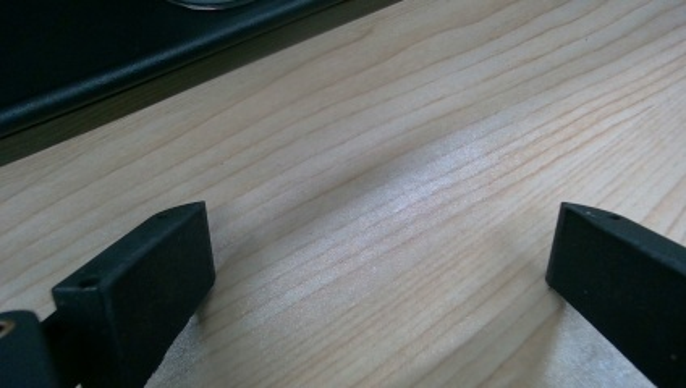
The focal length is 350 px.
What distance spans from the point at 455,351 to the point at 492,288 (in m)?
0.017

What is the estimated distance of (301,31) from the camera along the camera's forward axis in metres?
0.113

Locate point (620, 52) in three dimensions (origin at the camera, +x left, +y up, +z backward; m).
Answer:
(-0.089, 0.045, -0.111)

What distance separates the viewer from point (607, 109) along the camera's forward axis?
0.102 meters

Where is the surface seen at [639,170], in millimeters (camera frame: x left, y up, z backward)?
(-80, 6, -94)

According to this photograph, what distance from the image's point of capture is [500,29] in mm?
115

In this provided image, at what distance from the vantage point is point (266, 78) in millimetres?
106

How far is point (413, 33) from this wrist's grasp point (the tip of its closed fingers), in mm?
62

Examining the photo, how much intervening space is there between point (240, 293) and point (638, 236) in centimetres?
7.8

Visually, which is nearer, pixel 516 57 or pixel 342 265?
pixel 342 265

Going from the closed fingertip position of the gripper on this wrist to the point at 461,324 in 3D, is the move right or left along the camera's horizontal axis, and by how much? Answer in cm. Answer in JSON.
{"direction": "right", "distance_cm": 1.7}

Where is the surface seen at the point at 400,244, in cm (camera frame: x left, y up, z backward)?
(-1.4, -1.2, -8.5)

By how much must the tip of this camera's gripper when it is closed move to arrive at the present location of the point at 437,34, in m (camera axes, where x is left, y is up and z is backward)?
(-0.021, 0.060, -0.001)

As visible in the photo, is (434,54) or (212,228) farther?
(434,54)

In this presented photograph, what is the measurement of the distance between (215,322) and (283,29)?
0.090 meters

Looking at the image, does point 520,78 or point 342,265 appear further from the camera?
point 520,78

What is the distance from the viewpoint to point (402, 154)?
0.095 metres

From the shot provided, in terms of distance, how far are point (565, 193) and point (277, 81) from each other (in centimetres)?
8.6

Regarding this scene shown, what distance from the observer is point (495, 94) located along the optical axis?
0.104 metres

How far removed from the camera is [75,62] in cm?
9.7

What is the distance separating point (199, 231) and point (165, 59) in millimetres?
51

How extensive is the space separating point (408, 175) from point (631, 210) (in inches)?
2.27

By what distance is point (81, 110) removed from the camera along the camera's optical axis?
10.0 cm

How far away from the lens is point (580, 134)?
0.098m

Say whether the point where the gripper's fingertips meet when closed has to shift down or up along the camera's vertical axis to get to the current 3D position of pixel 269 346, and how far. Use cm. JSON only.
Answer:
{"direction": "down", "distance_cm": 2.6}
